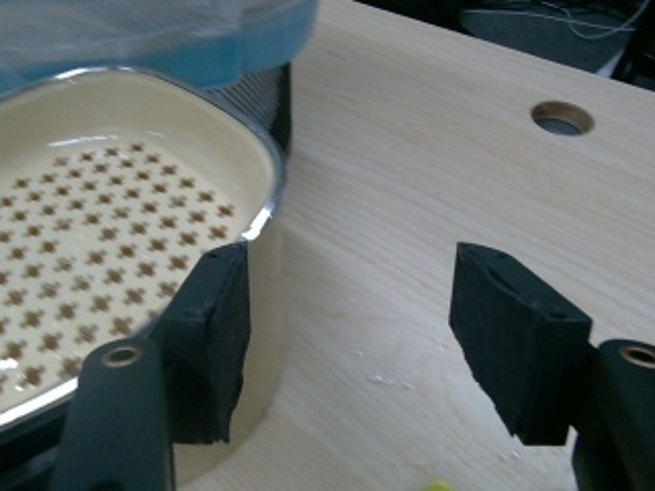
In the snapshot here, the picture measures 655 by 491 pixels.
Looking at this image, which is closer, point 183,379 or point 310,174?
point 183,379

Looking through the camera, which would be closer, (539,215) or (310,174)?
(539,215)

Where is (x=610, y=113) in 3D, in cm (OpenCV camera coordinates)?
(24.1, -11.2, 38.4)

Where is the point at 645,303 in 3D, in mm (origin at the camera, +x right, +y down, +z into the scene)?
(186, 34, 264)

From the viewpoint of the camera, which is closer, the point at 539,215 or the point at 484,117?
the point at 539,215

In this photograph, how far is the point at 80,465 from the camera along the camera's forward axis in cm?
4.7

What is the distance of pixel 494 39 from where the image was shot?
178.7 centimetres

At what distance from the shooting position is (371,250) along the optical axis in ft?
0.956

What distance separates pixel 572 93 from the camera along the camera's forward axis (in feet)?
1.324

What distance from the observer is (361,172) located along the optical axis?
0.339 meters

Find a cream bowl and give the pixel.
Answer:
[64, 236]

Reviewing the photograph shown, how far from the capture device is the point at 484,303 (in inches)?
3.48

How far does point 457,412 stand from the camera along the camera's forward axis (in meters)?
0.226

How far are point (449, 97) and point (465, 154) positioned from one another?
8.0 cm

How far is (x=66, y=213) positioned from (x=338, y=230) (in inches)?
6.65

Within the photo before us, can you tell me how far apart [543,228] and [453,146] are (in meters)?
0.098

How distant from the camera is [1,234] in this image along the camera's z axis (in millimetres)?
172

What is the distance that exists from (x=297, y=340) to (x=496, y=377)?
0.176 meters
